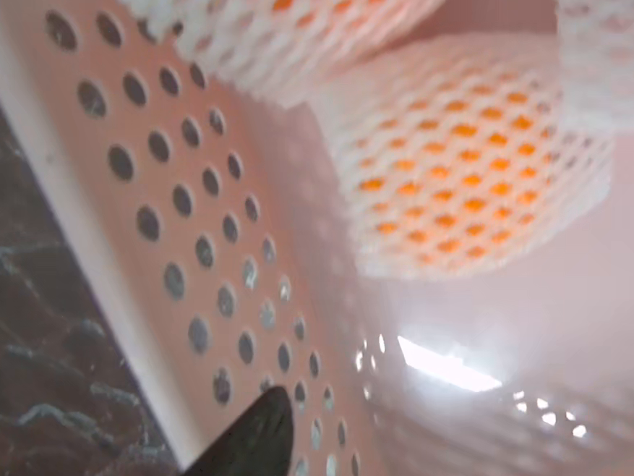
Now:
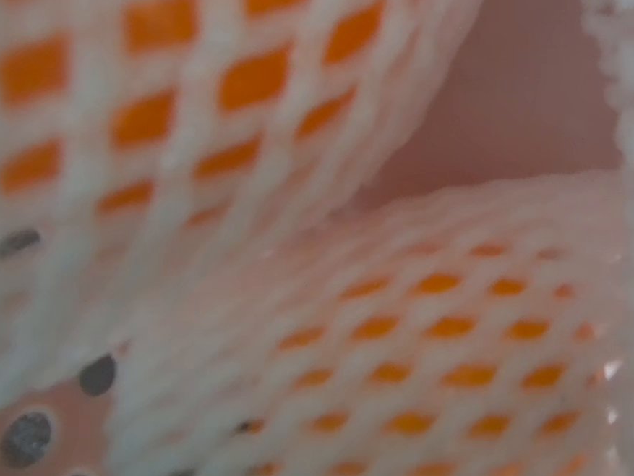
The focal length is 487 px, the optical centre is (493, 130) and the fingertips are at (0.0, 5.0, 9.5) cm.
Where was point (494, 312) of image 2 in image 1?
[502, 87]
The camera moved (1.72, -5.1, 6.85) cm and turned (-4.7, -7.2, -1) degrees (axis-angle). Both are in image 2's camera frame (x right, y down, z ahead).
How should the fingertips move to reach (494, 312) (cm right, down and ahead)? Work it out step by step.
Same point in image 1: (502, 87)
Lens distortion: small
Corrected for the turn = (502, 87) rotated by (4.7, 7.2, 1) degrees = (565, 46)
Disparity in y = 46 - 312 = -266 px
Pixels from centre = 46 - 130 = -84 px
Depth = (focal length · move down - pixels from centre · move ahead) / disparity = (487 · (-5.1) - (-84) · 6.85) / (-266) = (-2483.7 - (-575.4)) / (-266) = -1908.3 / (-266) = 7.2 cm
Right of the camera ≈ 0.0 cm
Down from the camera ≈ 2.5 cm
From the fingertips = (right, down, depth) - fingertips = (0.0, 2.5, 7.2) - (0.0, 5.0, 9.5) = (0.0, -2.5, -2.3) cm
Would closing now pinch that exact spot? no
